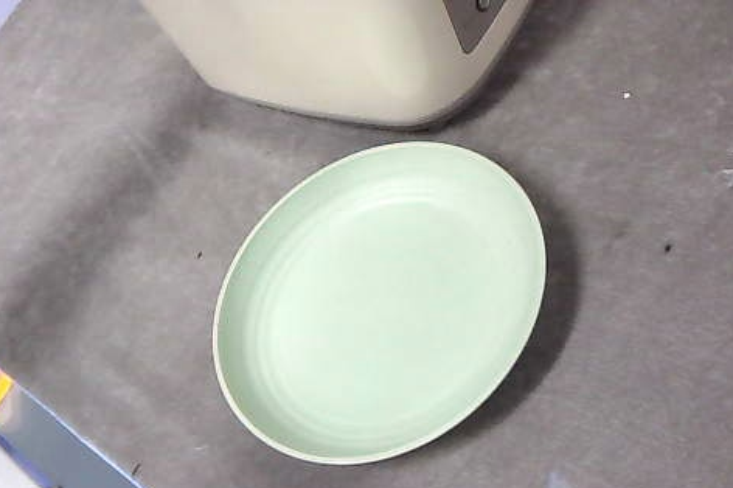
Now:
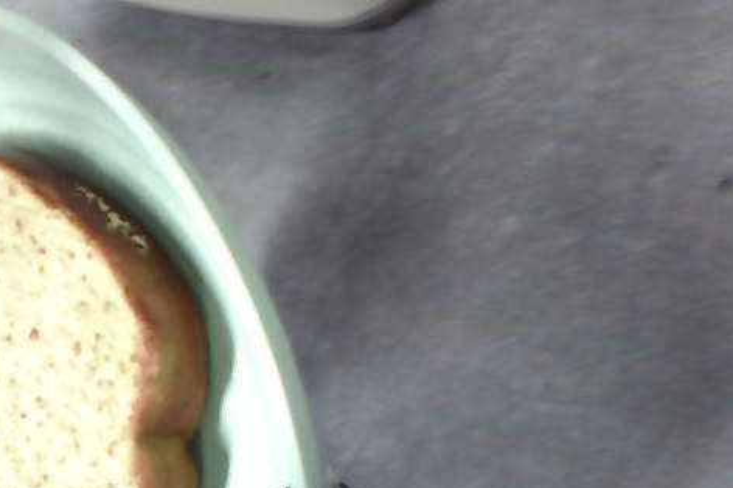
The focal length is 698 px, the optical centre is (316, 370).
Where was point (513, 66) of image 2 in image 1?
[529, 159]
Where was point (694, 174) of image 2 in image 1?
[649, 238]
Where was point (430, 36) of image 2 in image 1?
[473, 136]
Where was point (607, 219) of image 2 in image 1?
[584, 264]
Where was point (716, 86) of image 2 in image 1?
[670, 181]
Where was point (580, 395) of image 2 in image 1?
[552, 386]
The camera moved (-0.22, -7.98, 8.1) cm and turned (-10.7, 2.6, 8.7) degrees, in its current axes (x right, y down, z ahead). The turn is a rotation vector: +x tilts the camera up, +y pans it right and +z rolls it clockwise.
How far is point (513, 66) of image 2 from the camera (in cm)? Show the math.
Same point in image 1: (529, 159)
Lens distortion: small
Corrected for the turn = (529, 159) rotated by (10.7, -2.6, -8.7) degrees = (464, -20)
Shift in y = -20 - 66 = -86 px
Pixels from centre = -20 - 370 = -390 px
Depth = (focal length × move down - pixels from centre × move ahead) / shift = (698 × (-7.98) - (-390) × 8.1) / (-86) = (-5570.04 - (-3159)) / (-86) = -2411.04 / (-86) = 28.0 cm
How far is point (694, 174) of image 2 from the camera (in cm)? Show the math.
Same point in image 1: (649, 238)
Lens distortion: small
Corrected for the turn = (649, 238) rotated by (10.7, -2.6, -8.7) degrees = (595, 51)
Shift in y = 51 - 174 = -123 px
Pixels from centre = 51 - 370 = -319 px
Depth = (focal length × move down - pixels from centre × move ahead) / shift = (698 × (-7.98) - (-319) × 8.1) / (-123) = (-5570.04 - (-2583.9)) / (-123) = -2986.14 / (-123) = 24.3 cm
